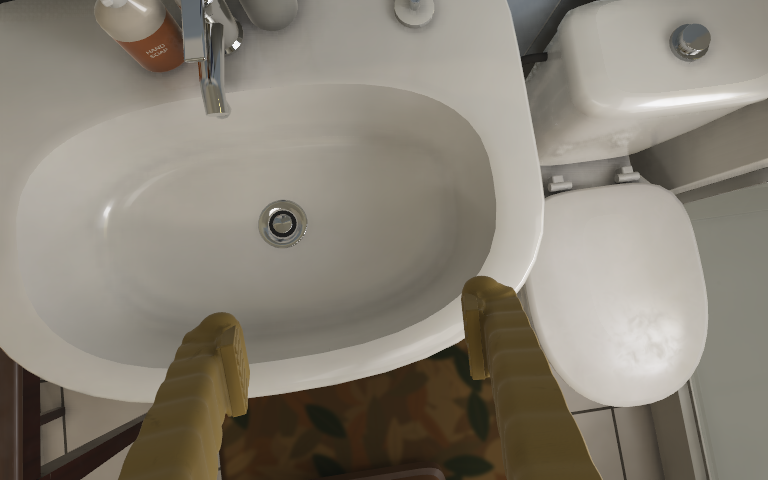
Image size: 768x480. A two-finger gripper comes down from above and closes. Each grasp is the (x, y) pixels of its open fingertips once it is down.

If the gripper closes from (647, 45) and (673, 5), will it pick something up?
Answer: No

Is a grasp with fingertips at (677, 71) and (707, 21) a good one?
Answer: Yes

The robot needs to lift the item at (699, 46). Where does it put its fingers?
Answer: [[672, 24], [705, 64]]

